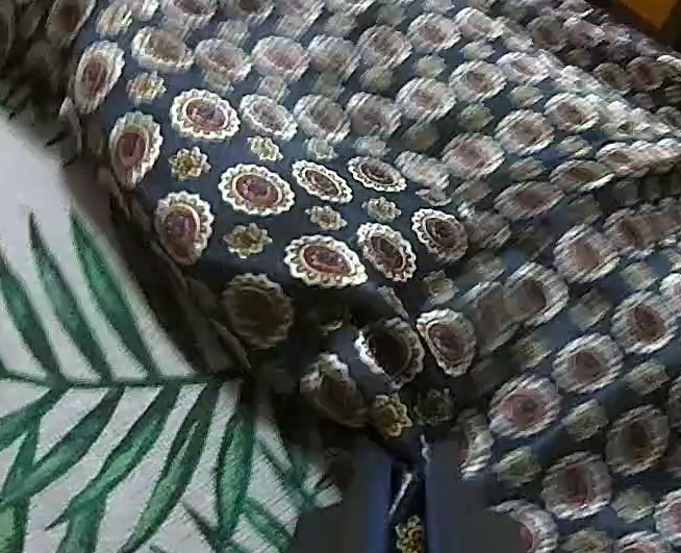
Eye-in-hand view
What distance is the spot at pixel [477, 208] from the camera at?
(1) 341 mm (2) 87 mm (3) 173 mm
(3)
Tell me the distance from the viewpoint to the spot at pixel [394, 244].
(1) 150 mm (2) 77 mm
(1)
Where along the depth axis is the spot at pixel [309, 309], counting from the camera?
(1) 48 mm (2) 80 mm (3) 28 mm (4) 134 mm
(4)
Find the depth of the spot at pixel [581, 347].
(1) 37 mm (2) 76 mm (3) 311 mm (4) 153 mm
(4)
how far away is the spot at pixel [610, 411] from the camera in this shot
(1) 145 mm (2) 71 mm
(1)
